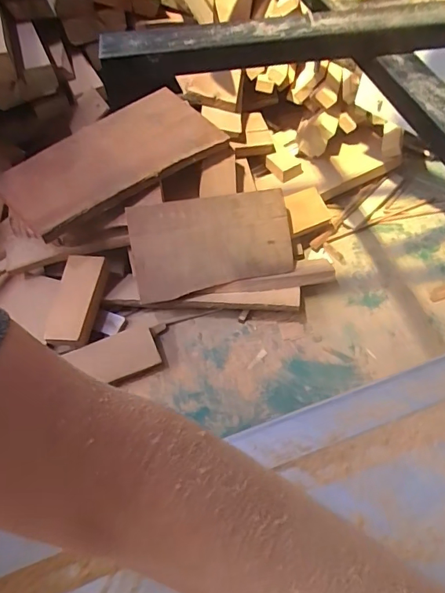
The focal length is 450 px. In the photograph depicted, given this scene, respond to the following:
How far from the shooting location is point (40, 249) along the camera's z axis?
4.360 feet

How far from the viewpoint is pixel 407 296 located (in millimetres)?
1342

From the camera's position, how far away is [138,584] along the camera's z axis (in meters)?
0.31

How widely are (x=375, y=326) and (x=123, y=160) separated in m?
0.84

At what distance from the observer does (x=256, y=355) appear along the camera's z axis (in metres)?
1.27

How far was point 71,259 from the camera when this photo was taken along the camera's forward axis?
4.260ft

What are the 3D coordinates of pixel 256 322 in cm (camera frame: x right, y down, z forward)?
(9.6, 7.5, 128.9)

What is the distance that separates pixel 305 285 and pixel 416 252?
1.296ft

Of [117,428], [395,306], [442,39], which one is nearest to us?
[117,428]

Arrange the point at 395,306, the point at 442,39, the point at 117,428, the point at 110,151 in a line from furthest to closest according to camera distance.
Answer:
the point at 395,306 → the point at 110,151 → the point at 442,39 → the point at 117,428

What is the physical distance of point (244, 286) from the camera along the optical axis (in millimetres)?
1277

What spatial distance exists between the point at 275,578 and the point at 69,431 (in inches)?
4.70

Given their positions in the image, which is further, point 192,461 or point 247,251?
point 247,251

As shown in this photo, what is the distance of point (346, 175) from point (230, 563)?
1.42 metres

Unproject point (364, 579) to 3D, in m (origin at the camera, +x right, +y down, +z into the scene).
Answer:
(0.070, 0.140, 0.225)

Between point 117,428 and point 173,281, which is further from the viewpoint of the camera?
point 173,281

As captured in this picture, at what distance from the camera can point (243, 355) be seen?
127.5 centimetres

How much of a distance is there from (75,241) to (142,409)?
1.14 metres

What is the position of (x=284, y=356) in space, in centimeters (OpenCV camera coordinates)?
(17.2, 16.7, 126.9)

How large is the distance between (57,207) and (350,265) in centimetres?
87.5

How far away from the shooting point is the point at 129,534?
208 millimetres

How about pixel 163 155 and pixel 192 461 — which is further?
pixel 163 155

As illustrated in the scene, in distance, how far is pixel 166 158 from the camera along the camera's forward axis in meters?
1.25
